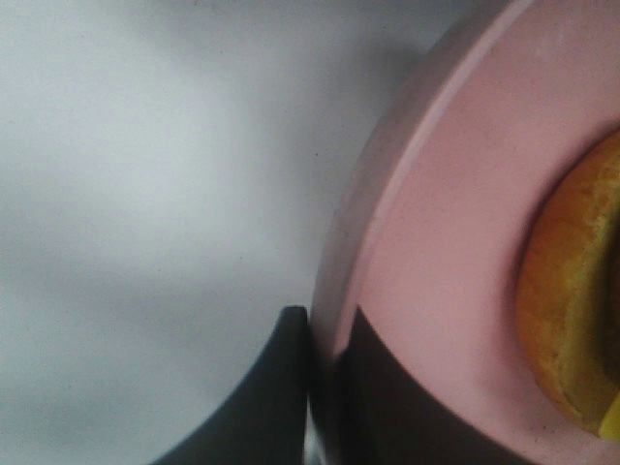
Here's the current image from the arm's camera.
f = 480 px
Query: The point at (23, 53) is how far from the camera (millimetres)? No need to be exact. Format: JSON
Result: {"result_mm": 146}
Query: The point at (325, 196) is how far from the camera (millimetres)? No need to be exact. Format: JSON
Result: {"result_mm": 215}
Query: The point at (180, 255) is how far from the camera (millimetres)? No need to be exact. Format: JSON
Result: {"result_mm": 189}
